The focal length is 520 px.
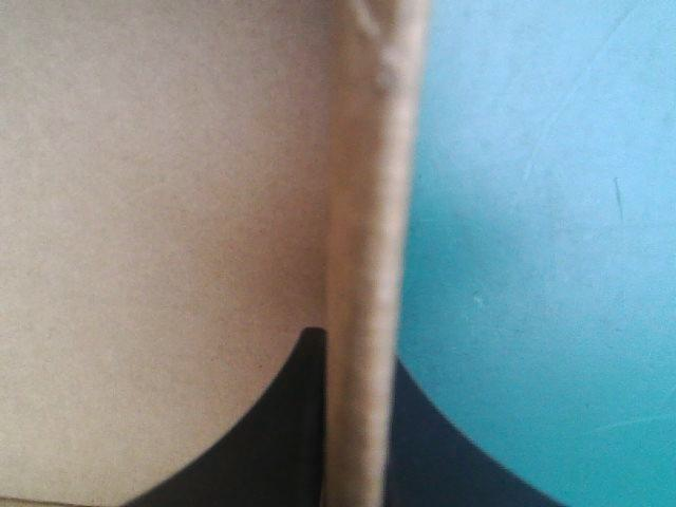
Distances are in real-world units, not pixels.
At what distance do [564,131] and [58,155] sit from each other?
0.134 metres

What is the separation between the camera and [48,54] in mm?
135

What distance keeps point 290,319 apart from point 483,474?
8.9 centimetres

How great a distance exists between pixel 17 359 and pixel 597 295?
17.1cm

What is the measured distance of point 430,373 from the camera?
15.6 centimetres

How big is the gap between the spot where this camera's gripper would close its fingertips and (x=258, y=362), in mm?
41

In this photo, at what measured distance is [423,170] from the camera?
142 millimetres

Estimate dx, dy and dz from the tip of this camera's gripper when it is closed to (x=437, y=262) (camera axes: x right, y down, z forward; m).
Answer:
(0.027, -0.023, 0.025)

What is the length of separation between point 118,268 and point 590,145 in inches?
5.27

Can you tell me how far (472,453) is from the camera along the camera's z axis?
7.2cm

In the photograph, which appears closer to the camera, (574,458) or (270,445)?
(270,445)

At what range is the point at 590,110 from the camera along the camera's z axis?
136 mm

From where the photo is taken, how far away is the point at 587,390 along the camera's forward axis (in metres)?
0.155

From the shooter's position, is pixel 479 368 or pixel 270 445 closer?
pixel 270 445

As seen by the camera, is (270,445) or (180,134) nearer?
(270,445)

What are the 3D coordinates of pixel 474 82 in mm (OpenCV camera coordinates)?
(36, -38, 135)

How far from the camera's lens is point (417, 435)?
0.077 meters

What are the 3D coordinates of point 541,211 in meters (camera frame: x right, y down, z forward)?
(0.056, -0.005, 0.143)

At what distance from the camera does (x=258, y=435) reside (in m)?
0.076

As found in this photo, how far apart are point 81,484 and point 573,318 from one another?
16.0 cm

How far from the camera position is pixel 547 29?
5.16 inches

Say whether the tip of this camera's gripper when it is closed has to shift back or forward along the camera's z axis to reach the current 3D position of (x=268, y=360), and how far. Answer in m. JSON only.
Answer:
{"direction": "forward", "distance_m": 0.031}

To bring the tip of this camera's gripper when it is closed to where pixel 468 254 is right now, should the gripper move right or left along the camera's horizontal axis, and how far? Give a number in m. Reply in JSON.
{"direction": "right", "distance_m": 0.036}

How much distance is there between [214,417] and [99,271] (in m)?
0.055

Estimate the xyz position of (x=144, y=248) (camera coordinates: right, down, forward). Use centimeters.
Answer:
(-5.5, 0.6, 14.9)
